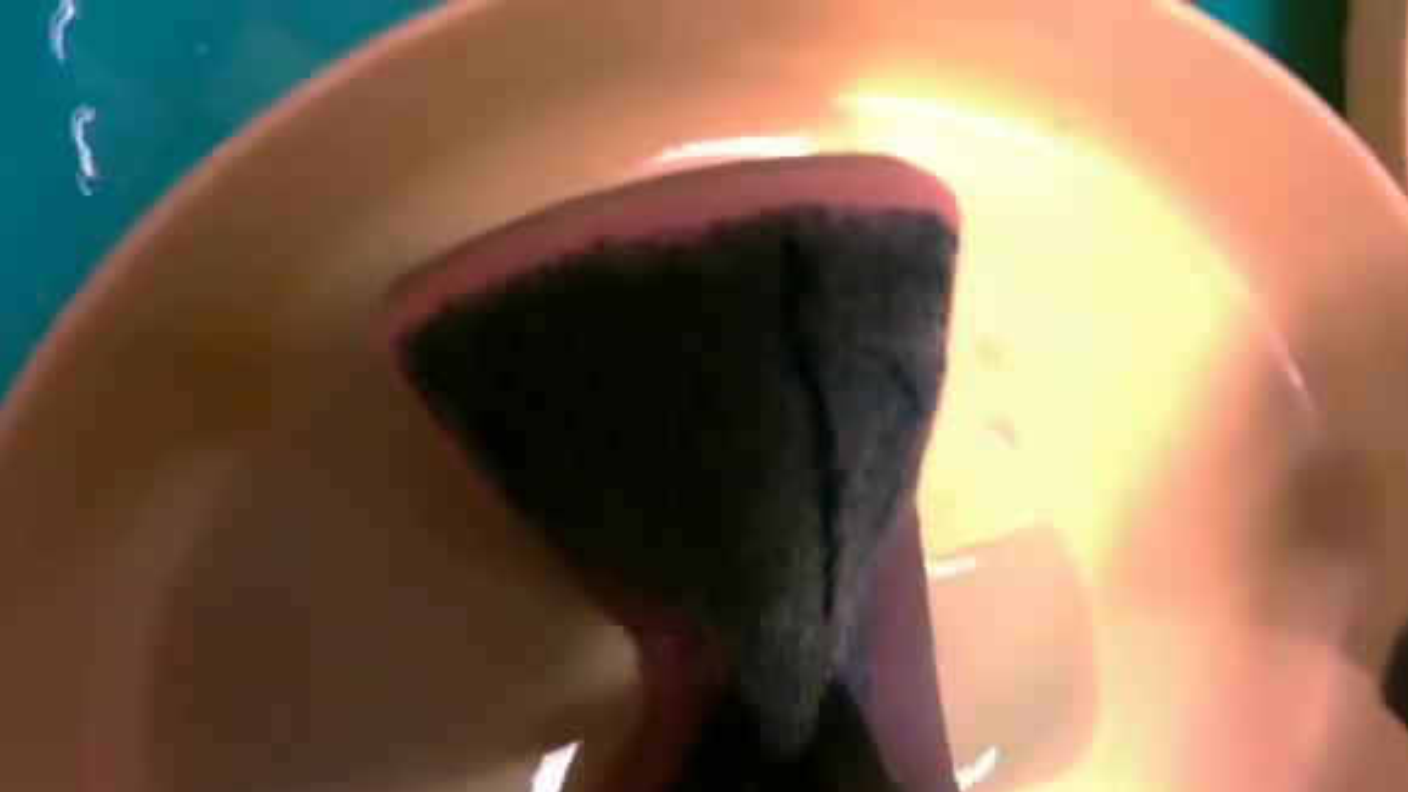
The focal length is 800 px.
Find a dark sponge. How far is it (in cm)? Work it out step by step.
Pixel: (678, 387)
Endpoints: (582, 561), (915, 210)
Size in pixels = sqrt((915 - 582)**2 + (561 - 210)**2) = 484 px
Real size ~ 5.7 cm
Depth = focal length * real size / size in pixels = 800 * 5.7 / 484 = 9.4 cm
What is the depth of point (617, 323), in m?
0.086
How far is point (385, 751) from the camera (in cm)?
9.1
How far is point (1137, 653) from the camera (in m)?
0.116
